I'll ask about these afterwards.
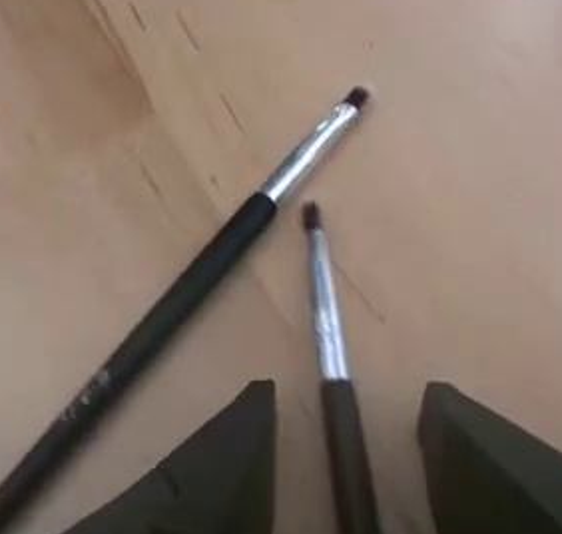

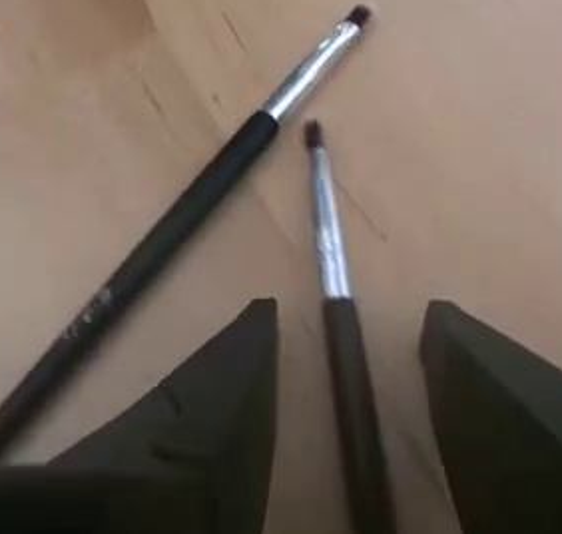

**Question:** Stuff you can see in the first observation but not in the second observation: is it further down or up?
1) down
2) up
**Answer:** 2

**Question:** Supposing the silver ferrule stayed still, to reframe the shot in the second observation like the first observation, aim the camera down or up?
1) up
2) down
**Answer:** 1

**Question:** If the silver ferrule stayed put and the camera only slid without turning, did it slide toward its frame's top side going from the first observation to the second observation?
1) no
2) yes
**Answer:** 1

